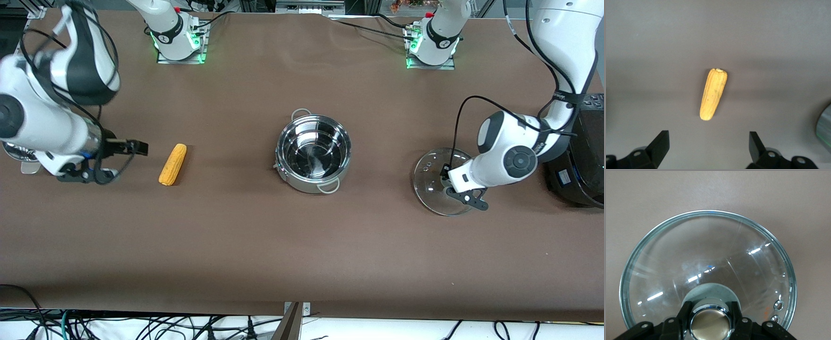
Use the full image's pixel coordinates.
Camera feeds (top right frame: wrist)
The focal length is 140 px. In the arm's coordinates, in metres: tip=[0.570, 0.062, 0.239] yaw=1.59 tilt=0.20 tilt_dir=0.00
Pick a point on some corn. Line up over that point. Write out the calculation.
Corn: pixel (713, 94)
Going straight down, the gripper lands at: (714, 84)
Error right in the image ≈ -0.003 m
Error up in the image ≈ -0.029 m
Image right, in the arm's axes = (cos(yaw), sin(yaw)) = (cos(1.59), sin(1.59)) = (-0.019, 1.000)
Image up, in the arm's axes = (-sin(yaw), cos(yaw)) = (-1.000, -0.019)
Move = error right × image right + error up × image up = -0.003 × (-0.019, 1.000) + (-0.029) × (-1.000, -0.019) = (0.029, -0.002) m
New position = tip + move = (0.570, 0.062) + (0.029, -0.002) = (0.599, 0.060) m
Distance to move = √(0.029² + (-0.002)²) = 0.029 m
Lined up to begin with (within 0.02 m)? 0.029 ≥ 0.02, so no
